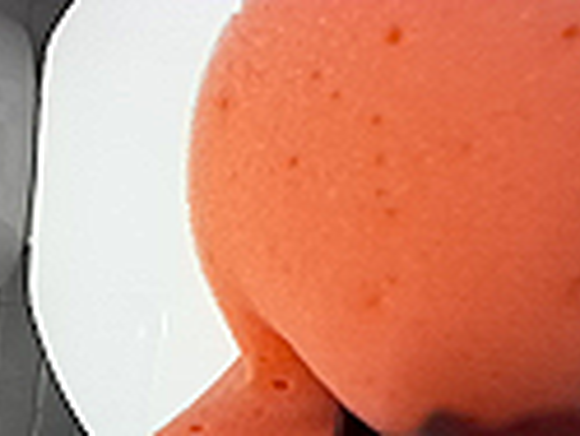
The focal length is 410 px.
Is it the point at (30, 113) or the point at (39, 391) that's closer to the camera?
the point at (30, 113)
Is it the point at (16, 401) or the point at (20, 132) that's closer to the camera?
the point at (20, 132)
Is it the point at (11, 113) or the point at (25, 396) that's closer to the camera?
the point at (11, 113)
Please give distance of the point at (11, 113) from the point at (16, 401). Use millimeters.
roughly 595 mm
